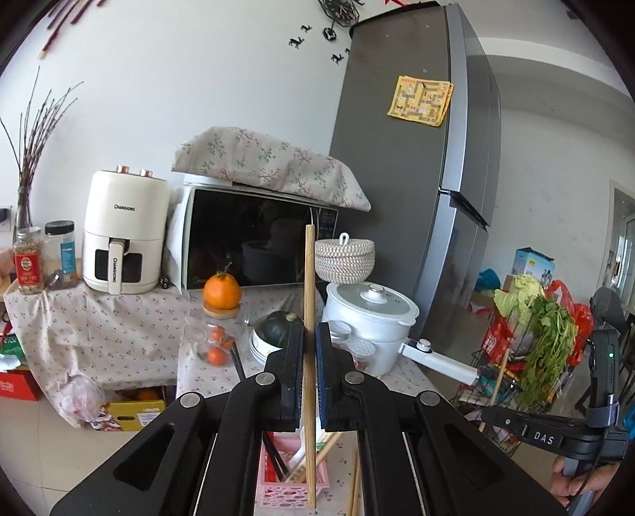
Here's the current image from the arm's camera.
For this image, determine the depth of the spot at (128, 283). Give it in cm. 47.1 cm or so.
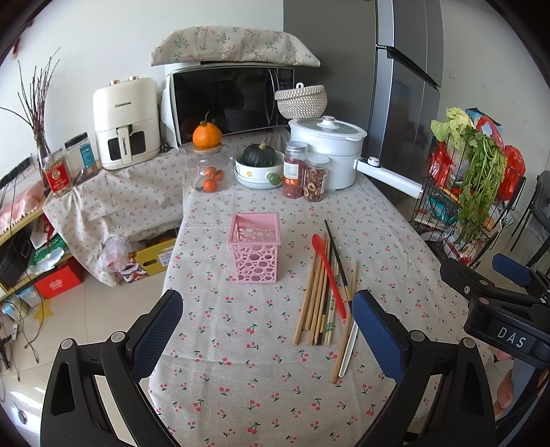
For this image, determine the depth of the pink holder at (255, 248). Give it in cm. 31.4 cm or so.
